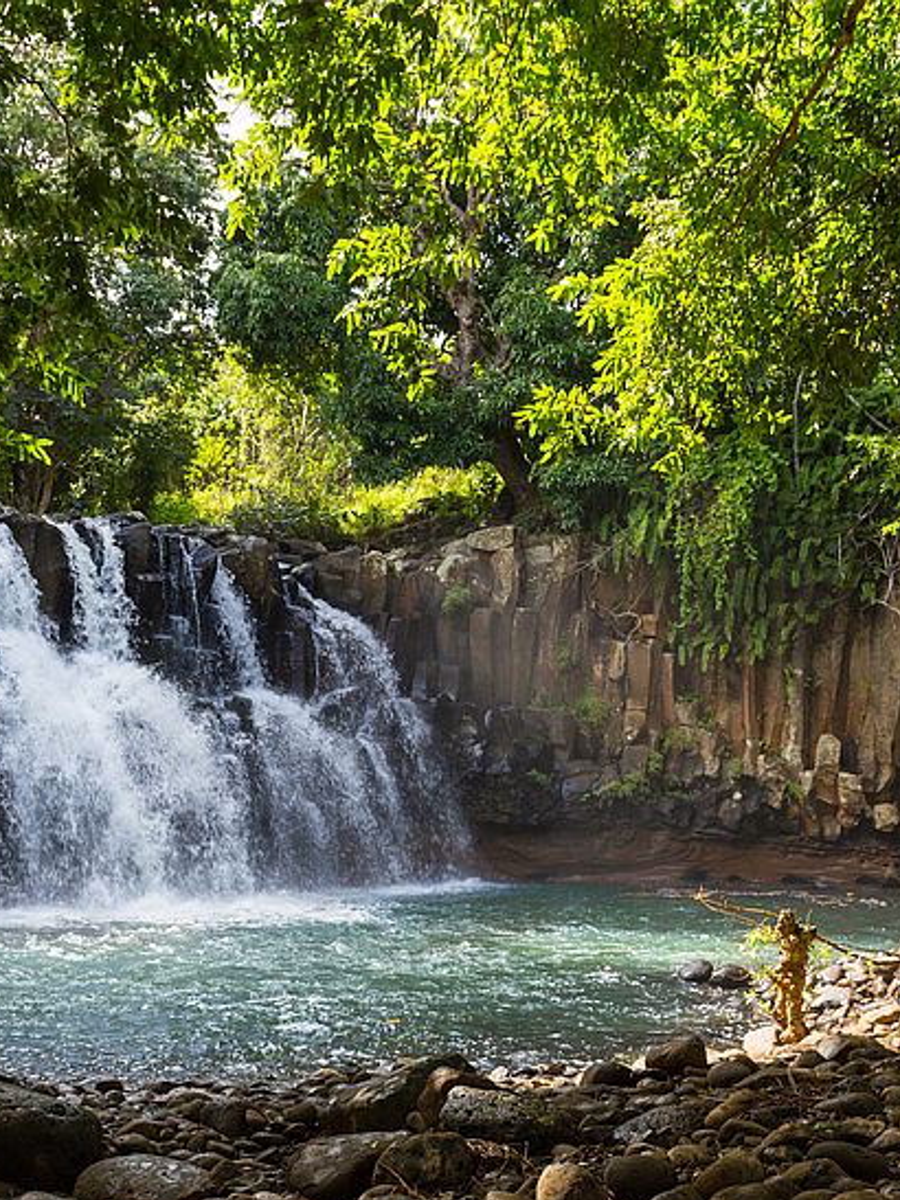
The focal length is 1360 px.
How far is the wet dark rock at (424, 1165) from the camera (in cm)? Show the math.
Opposite edges: (375, 1166), (475, 1165)
Physical size ≈ 30.7 cm
Size in the image = √((475 − 375)² + (1166 − 1165)²) = 100 px
Distance = focal length × physical size ÷ size in the image = 1360 × 30.7 ÷ 100 = 417.5 cm
